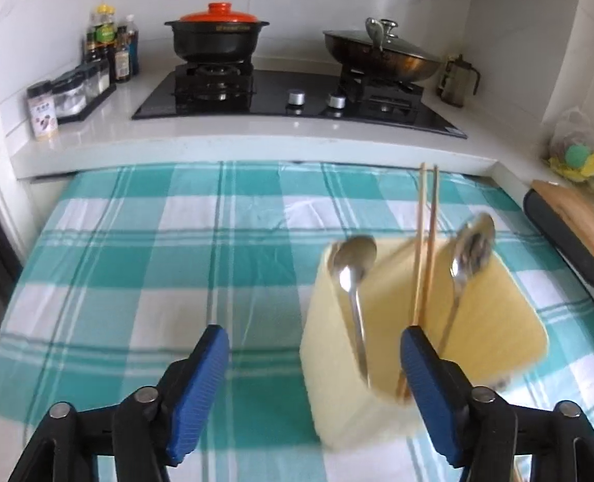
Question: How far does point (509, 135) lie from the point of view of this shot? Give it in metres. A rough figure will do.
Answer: It's 0.79 metres away.

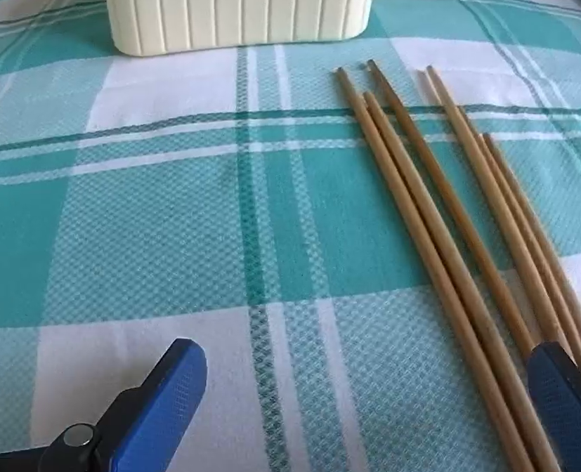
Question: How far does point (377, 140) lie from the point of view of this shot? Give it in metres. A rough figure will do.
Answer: It's 0.18 metres away.

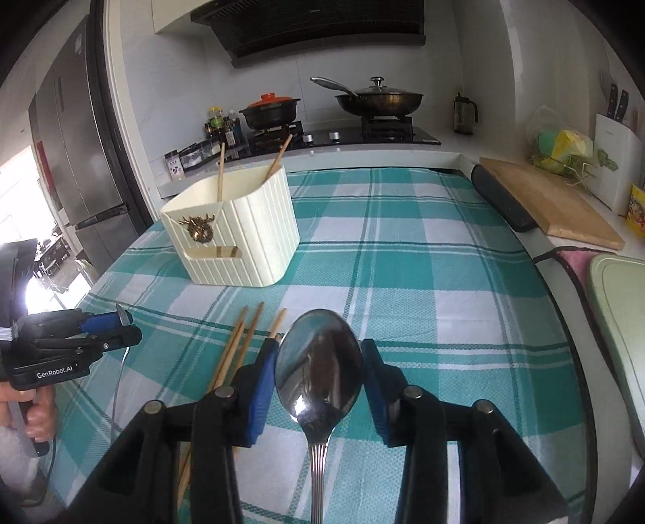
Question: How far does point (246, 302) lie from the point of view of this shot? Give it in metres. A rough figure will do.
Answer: It's 0.30 metres away.

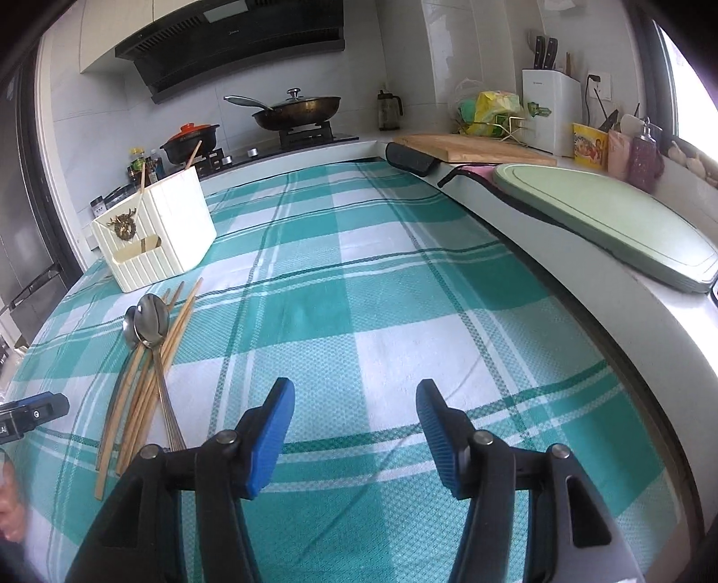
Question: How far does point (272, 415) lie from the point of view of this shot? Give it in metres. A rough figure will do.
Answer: It's 0.09 metres away.

